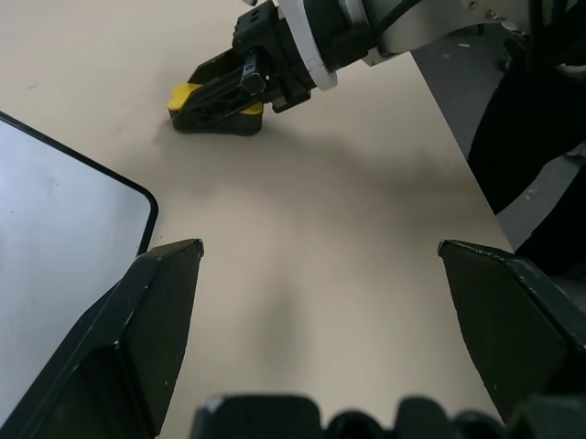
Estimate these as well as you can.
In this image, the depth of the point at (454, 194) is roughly 26 cm.
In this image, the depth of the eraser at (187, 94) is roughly 26 cm.
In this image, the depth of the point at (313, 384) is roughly 17 cm.
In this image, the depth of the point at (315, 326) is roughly 19 cm.
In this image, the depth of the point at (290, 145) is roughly 28 cm.
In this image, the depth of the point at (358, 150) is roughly 28 cm.
